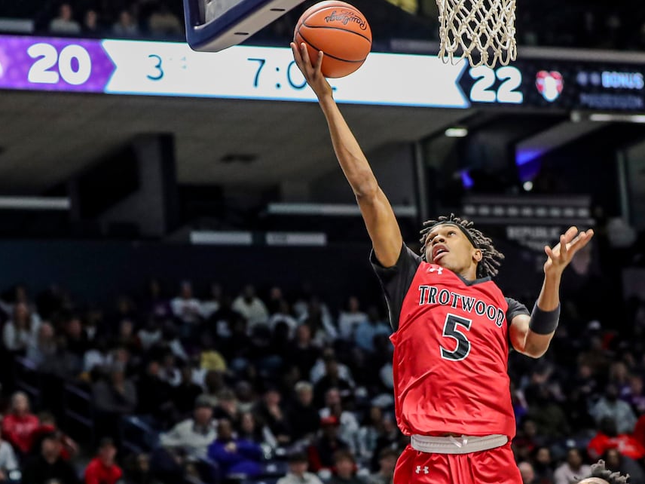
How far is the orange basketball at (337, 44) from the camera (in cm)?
555.1
